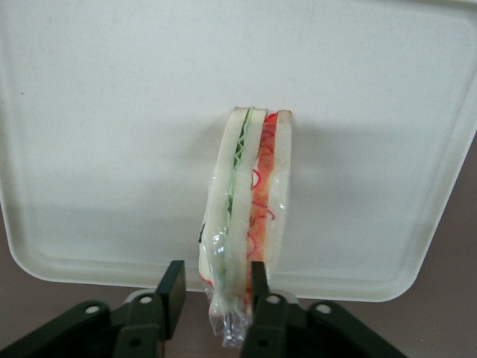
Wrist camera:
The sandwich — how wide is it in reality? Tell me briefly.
About 4.7 centimetres across.
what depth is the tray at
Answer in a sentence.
The camera is 23.1 centimetres from the tray.
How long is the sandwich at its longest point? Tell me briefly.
Around 16.3 centimetres, longest side.
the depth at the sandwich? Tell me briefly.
Around 16.3 centimetres.
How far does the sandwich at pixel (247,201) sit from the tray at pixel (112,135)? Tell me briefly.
Close to 13.6 centimetres.
